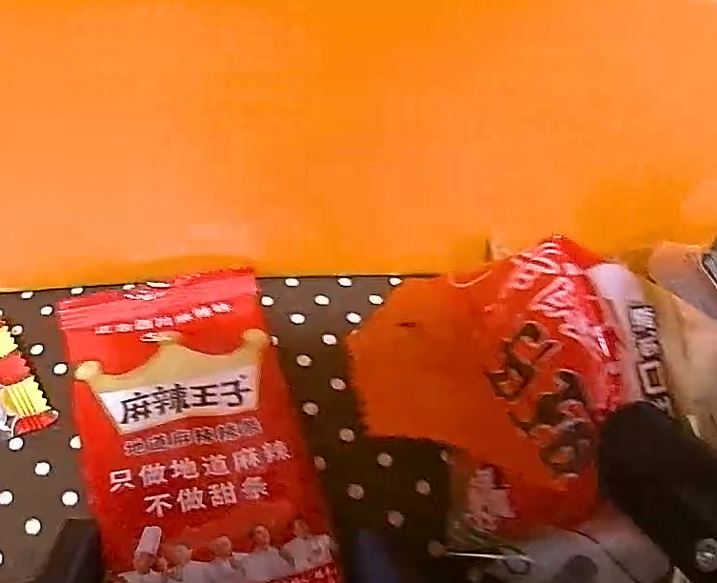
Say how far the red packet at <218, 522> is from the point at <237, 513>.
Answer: 4 mm
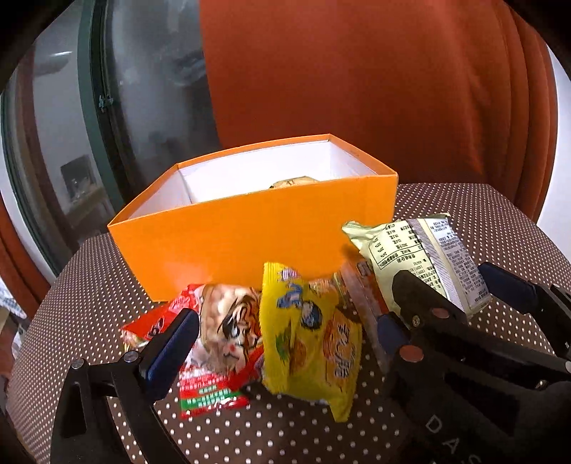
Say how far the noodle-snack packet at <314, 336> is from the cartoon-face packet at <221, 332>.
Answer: 66 mm
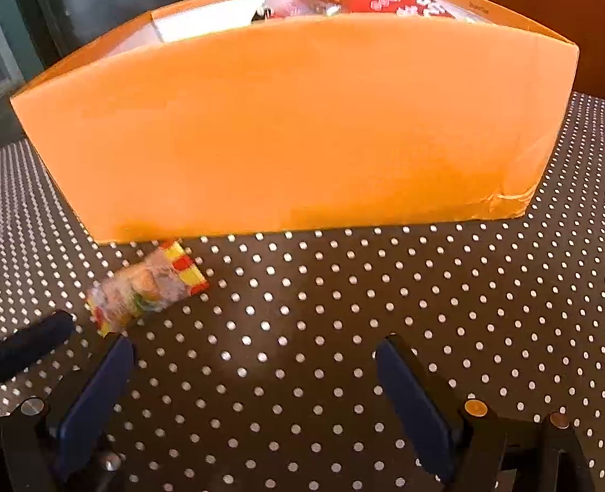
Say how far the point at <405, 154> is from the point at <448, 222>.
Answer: 64 mm
